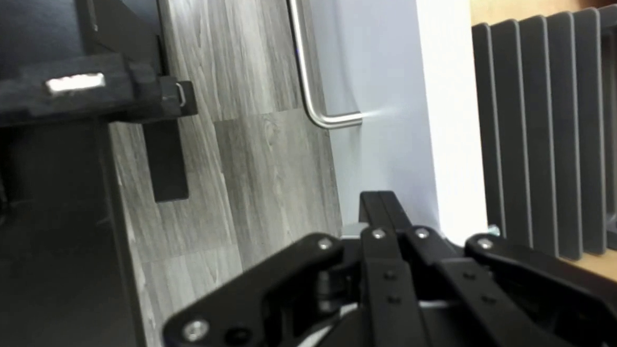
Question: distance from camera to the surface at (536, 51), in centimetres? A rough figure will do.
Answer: 23 centimetres.

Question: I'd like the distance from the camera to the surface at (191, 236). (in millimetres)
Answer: 906 millimetres.

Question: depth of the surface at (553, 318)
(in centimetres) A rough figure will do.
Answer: 10 centimetres.

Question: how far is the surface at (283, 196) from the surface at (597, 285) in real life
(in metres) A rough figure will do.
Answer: 0.84 metres.

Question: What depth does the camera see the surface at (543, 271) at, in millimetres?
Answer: 106 millimetres.

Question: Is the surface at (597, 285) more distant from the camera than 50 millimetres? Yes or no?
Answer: Yes.

